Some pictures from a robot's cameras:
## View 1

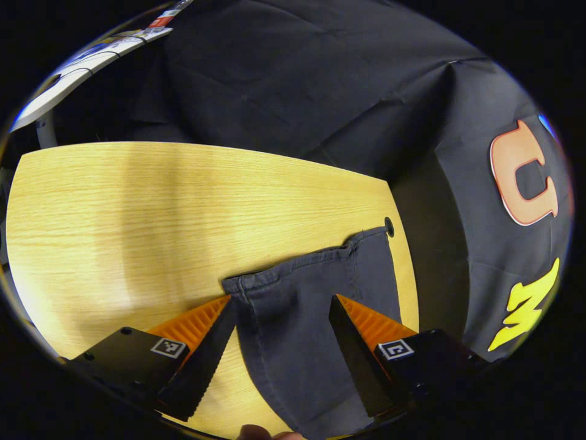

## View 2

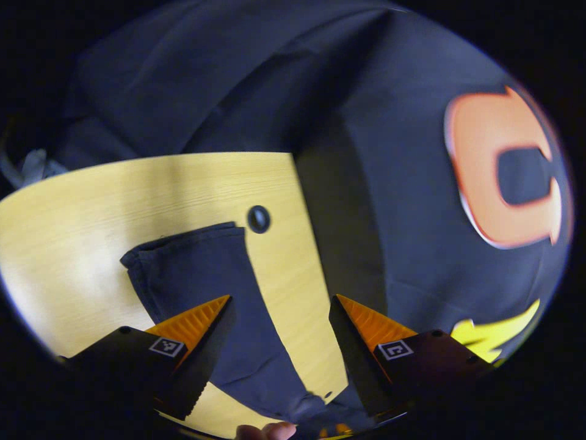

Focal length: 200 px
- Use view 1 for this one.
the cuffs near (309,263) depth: 0.228 m
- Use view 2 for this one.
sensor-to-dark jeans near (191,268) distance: 0.276 m
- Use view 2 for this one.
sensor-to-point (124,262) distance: 0.196 m
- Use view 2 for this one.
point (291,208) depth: 0.480 m
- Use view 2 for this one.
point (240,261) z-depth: 0.348 m
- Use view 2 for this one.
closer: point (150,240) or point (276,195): point (150,240)
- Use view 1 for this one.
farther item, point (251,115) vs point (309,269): point (251,115)
